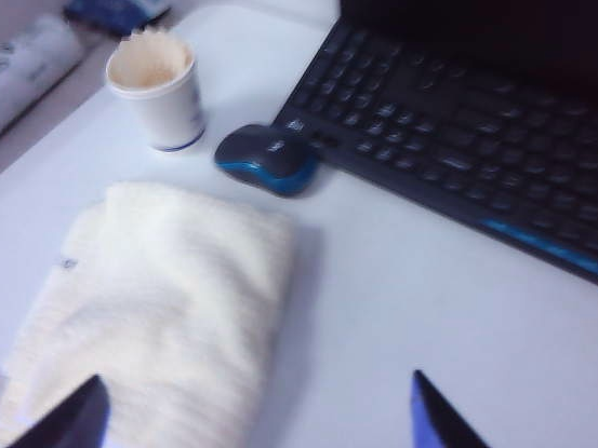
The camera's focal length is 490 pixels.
Which of the two, the cloth or the keyboard, is further from the camera? -> keyboard
Quick one: is the mouse under 9 cm wide? (Y/N) -> Y.
Measure longest side of the mouse. Report lengths in centimetres. Just the number. -> 8.6
need distance the cloth located at column 157, row 309 to the keyboard located at column 477, row 162
Report lengths in centimetres. Just the number. -> 26.7
How far are the paper cup located at column 157, row 92 and the mouse located at column 266, row 158 from each other? Report lengths in centimetres. Just the number. -> 10.1
